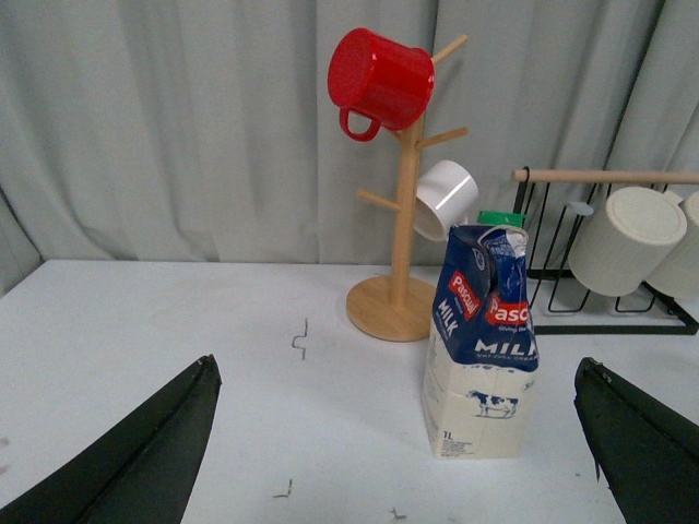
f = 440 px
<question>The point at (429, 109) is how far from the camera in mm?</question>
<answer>485 millimeters.</answer>
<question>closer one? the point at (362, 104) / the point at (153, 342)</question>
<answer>The point at (362, 104).</answer>
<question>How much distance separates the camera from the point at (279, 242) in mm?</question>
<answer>599 millimeters.</answer>
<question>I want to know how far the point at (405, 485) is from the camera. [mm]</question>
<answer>344 millimeters.</answer>
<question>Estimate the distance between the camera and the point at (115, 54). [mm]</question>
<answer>451 millimeters.</answer>
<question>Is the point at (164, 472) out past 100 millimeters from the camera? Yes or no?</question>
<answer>No.</answer>
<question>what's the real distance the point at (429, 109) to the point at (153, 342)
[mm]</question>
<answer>403 millimeters.</answer>
